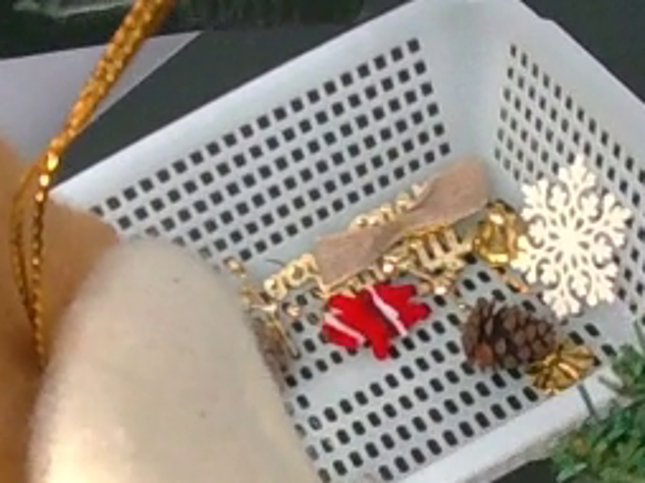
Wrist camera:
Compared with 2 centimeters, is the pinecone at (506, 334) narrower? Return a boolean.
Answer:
false
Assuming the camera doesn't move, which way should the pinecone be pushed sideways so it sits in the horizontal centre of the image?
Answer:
left
